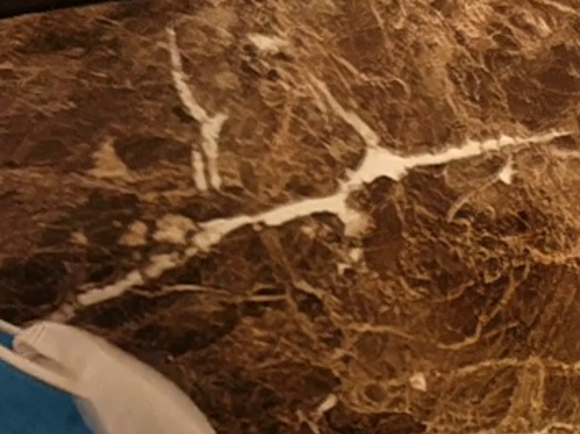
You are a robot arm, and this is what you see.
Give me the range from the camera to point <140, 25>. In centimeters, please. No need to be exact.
21 centimeters.
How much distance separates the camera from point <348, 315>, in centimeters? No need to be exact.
20 centimeters.
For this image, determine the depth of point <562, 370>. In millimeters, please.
217 millimeters.
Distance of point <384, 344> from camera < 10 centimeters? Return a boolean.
False
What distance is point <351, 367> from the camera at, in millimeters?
200 millimeters.
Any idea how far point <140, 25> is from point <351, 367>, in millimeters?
157 millimeters.
